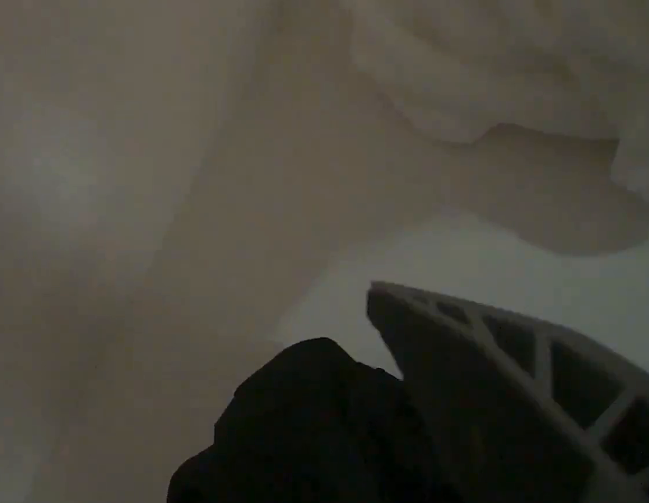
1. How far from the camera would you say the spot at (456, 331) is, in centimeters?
9.4 centimeters
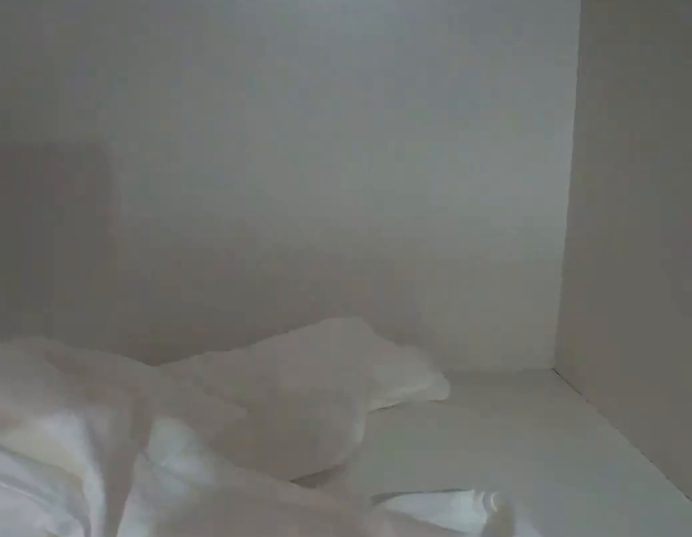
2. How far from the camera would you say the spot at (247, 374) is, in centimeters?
53.8 centimeters
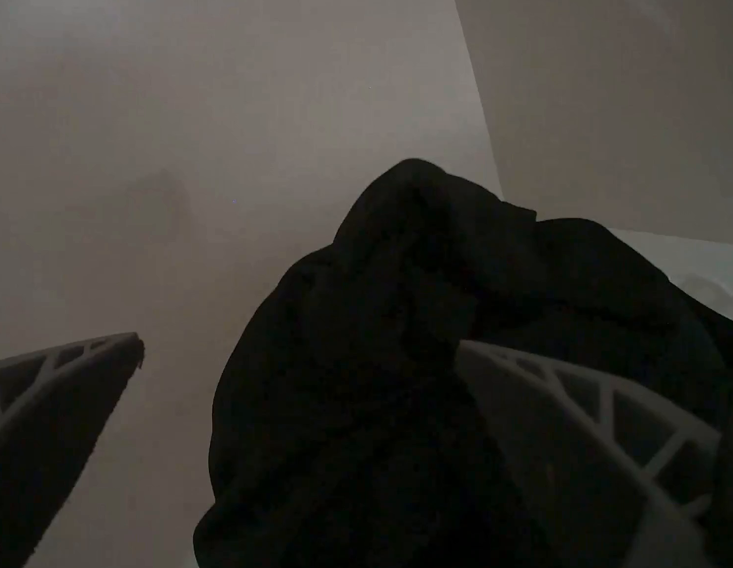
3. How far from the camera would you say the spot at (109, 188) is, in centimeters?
46.6 centimeters
